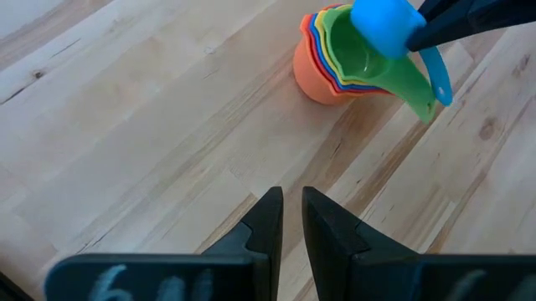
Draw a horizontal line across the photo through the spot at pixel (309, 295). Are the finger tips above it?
yes
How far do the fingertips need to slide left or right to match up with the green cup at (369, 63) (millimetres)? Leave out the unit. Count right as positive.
80
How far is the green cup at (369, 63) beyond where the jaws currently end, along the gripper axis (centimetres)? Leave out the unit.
16.1
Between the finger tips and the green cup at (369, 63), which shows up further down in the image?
the finger tips
